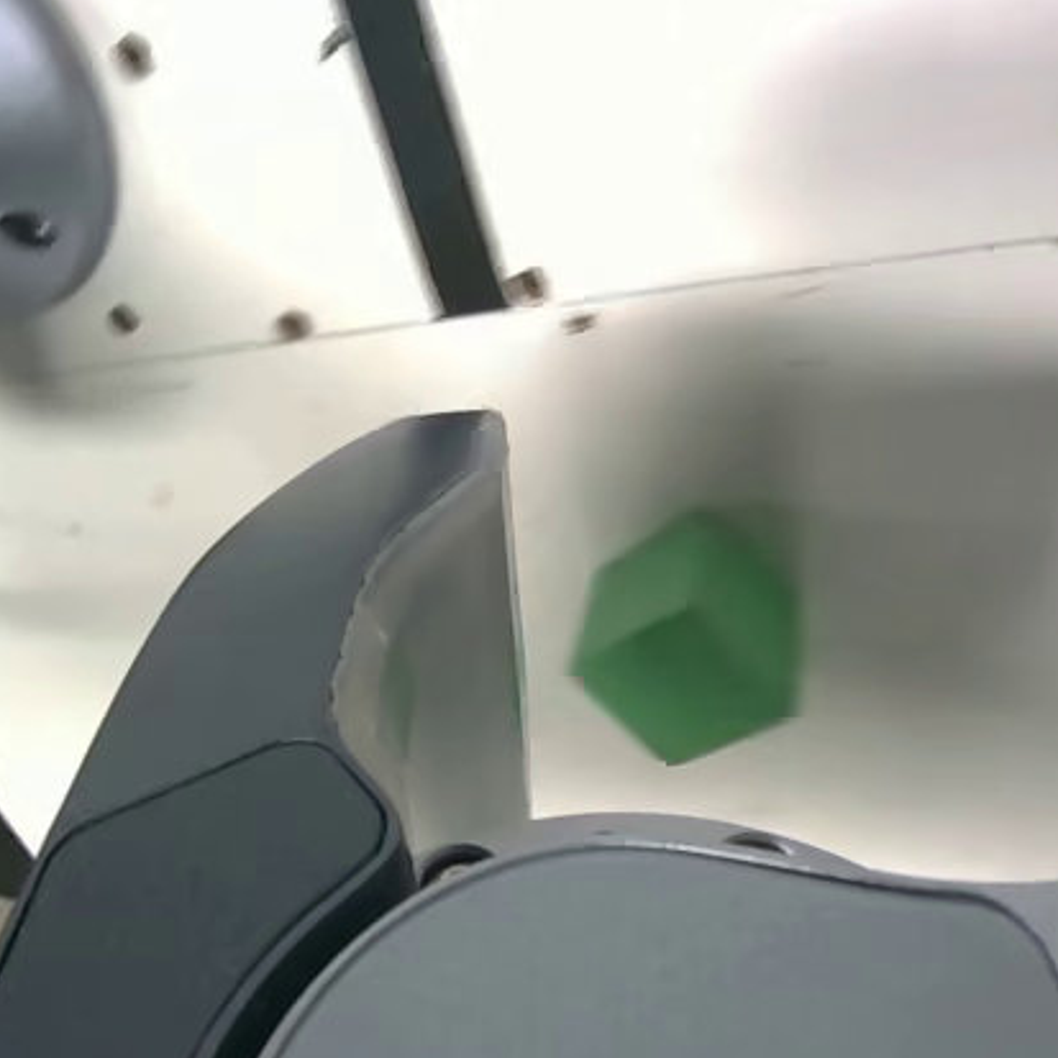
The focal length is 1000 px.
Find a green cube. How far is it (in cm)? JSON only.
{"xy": [687, 651], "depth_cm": 23.0}
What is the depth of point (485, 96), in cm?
21.0
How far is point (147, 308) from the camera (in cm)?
26.5
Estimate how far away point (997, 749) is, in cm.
27.1
